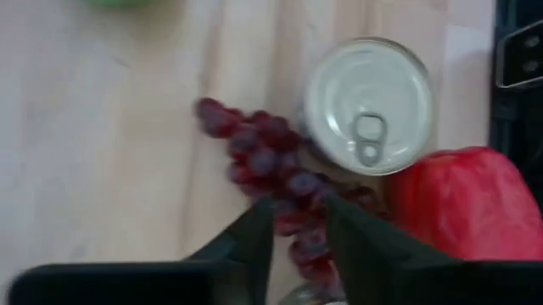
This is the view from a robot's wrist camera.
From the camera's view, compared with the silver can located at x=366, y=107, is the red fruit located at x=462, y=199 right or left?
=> Right
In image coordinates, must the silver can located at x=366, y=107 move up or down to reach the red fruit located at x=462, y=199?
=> Down
